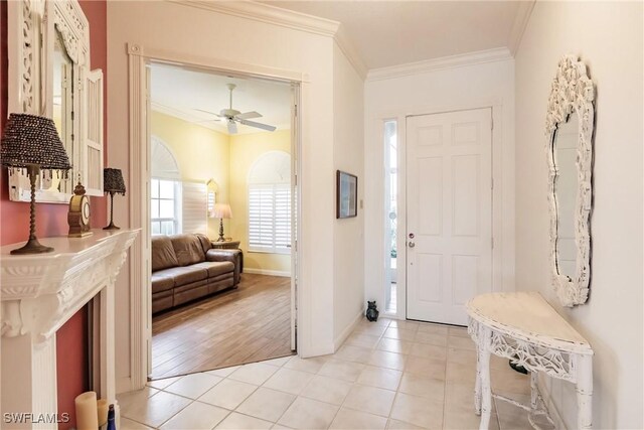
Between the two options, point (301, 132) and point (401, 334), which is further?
point (401, 334)

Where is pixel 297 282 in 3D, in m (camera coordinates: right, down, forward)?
(-0.22, 0.60, 2.83)

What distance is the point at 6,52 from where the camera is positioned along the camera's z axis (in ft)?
3.87

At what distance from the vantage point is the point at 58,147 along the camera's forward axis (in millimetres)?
1064

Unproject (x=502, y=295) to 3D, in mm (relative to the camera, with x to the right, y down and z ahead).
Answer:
(1157, 516, 2049)

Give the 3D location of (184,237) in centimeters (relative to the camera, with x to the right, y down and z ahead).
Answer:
(-219, 35, 509)

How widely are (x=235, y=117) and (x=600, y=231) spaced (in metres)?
4.17

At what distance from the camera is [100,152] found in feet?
6.52

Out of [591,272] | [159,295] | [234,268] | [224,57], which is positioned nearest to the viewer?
[591,272]

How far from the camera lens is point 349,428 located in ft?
6.22

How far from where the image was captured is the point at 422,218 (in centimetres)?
362

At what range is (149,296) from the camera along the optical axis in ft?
7.84

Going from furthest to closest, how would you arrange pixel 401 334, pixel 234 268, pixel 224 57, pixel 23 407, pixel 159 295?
1. pixel 234 268
2. pixel 159 295
3. pixel 401 334
4. pixel 224 57
5. pixel 23 407

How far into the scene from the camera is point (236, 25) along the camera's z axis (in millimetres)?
2553

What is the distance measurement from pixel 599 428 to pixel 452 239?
7.34 feet

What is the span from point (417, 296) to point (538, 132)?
209 centimetres

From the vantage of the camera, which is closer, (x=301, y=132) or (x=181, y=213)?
(x=301, y=132)

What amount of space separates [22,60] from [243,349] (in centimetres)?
257

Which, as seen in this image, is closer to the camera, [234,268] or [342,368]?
[342,368]

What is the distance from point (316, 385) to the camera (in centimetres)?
235

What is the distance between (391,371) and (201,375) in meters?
1.51

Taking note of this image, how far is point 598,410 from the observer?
1.40 metres

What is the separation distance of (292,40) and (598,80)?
2171 millimetres
